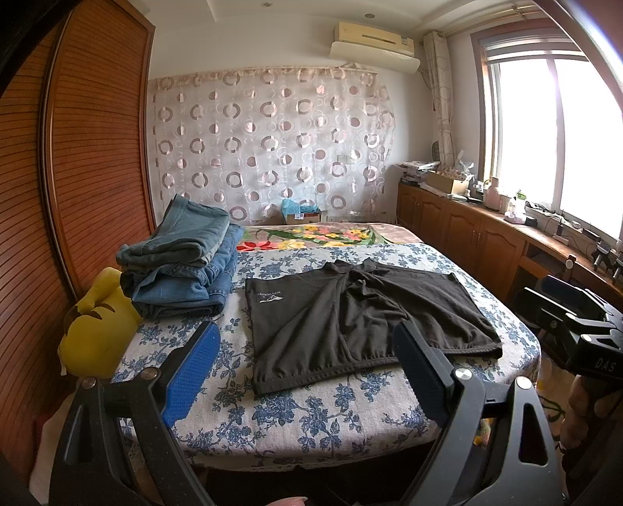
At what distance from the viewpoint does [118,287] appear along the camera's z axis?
492 mm

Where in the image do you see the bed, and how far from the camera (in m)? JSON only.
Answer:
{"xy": [312, 420], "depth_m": 0.199}

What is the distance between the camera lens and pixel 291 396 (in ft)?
0.739

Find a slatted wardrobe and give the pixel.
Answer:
(78,156)

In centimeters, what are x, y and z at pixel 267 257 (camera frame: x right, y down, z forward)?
(-8.6, -1.7, 52.2)

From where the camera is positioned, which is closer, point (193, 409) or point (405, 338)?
point (405, 338)

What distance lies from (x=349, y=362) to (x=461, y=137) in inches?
85.06

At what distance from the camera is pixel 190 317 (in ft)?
1.095

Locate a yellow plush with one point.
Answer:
[97, 331]

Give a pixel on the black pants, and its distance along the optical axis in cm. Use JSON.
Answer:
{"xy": [362, 323], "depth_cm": 31.9}

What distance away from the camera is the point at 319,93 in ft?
5.307

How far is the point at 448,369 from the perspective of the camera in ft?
0.228

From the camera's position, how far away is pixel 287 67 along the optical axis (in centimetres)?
147.4

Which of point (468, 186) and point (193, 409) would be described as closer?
point (193, 409)

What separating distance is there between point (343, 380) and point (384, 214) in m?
2.123

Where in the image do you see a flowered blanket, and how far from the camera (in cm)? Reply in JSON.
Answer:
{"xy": [312, 236], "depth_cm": 129.8}

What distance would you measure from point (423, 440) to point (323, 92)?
2153 mm

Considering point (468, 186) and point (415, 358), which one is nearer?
point (415, 358)

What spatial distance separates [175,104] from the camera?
144.8 cm

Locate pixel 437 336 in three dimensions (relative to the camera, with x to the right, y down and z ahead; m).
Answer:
(0.177, 0.097, 0.283)

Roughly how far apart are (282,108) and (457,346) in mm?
1977

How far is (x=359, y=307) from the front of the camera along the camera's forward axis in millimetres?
353

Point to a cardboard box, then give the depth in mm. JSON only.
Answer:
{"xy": [304, 216], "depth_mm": 1885}
